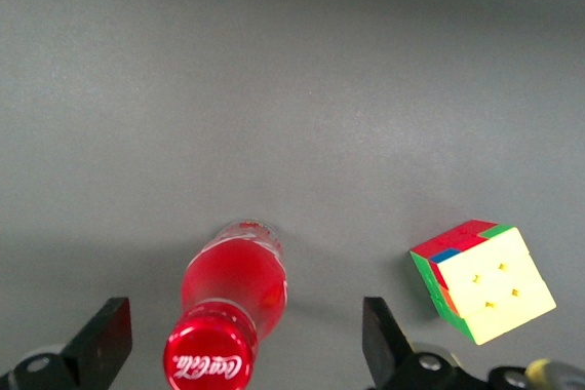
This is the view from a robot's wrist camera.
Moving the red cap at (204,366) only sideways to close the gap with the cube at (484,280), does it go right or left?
right
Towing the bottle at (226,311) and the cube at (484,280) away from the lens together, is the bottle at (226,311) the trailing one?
yes
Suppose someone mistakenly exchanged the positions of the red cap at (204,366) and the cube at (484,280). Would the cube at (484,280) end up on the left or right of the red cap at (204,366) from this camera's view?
left
